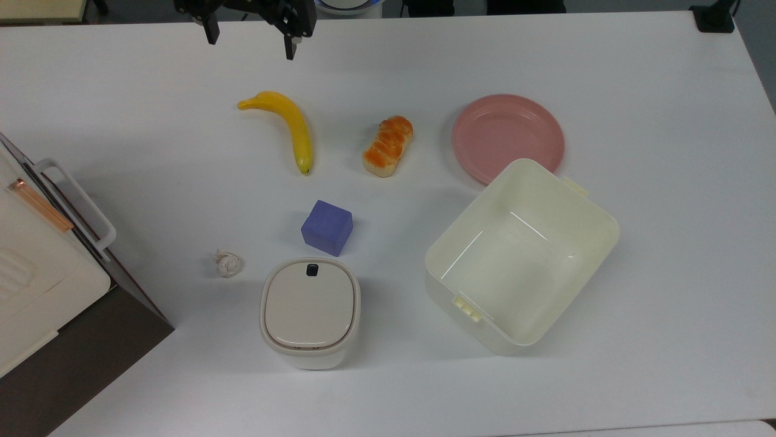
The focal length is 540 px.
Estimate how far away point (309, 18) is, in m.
0.593
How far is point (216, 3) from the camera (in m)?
0.566
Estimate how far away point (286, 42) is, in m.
0.610
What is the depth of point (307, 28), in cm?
58.3
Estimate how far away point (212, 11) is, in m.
0.578
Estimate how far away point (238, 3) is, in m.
0.570
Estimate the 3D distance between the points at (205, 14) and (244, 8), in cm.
5.0
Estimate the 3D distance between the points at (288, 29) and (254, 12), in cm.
3.8
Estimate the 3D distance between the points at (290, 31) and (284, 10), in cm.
2.3
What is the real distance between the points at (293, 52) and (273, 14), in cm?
6.2
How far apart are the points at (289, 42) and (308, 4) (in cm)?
5.5
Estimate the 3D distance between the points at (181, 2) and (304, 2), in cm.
13.9
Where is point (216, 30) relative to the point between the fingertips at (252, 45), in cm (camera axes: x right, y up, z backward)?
-4.0, 1.5, 0.7
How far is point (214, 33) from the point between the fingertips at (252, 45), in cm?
4.4
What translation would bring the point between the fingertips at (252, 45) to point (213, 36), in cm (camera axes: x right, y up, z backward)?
-4.2, 0.6, 1.1
